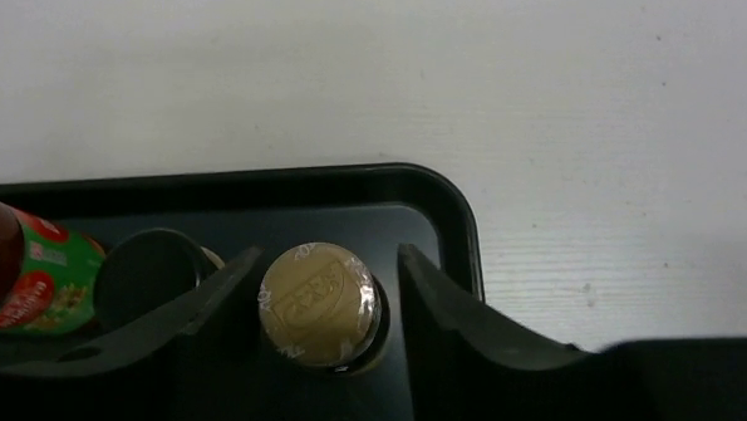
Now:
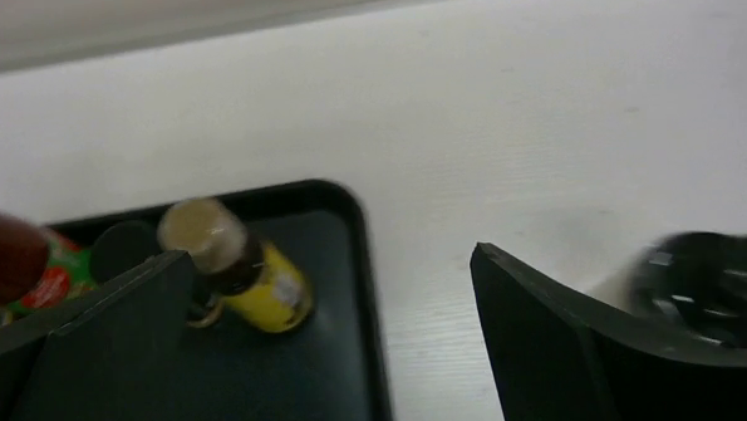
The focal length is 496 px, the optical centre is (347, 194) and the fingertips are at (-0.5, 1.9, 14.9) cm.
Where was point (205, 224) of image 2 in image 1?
[352, 292]
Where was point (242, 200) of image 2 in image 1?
[283, 180]
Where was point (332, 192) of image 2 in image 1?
[427, 185]
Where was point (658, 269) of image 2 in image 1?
out of view
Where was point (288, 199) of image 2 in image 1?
[352, 185]
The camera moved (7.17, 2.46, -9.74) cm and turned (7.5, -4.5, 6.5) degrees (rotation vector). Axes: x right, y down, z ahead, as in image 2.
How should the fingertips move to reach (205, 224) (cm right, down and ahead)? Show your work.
In image 1: (352, 292)
Lens distortion: small
With the camera's turn undone = (352, 292) rotated by (-7.5, 4.5, -6.5) degrees = (407, 359)
Shift in x = 407 - 205 = 202 px
Pixels from centre = 407 - 347 = 60 px
Depth = (focal length * move right - pixels from centre * move ahead) / shift = (496 * 7.17 - 60 * (-9.74)) / 202 = (3556.32 - (-584.4)) / 202 = 4140.72 / 202 = 20.5 cm
Right of the camera = (x - centre x) * depth / focal length = (205 - 347) * 20.5 / 496 = -5.9 cm
Down from the camera = (y - centre y) * depth / focal length = (224 - 194) * 20.5 / 496 = 1.2 cm
From the fingertips = (right, down, depth) - fingertips = (-5.9, 1.2, 20.5) - (-0.5, 1.9, 14.9) = (-5.4, -0.7, 5.6) cm
Between the fingers? no
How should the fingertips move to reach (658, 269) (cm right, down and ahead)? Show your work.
In image 1: out of view, so can't triangulate
Estimated depth ~ 21.9 cm
Right of the camera ~ 13.9 cm
Down from the camera ~ 3.4 cm
From the fingertips = (right, down, depth) - fingertips = (13.9, 3.4, 21.9) - (-0.5, 1.9, 14.9) = (14.4, 1.5, 7.0) cm
Between the fingers? no
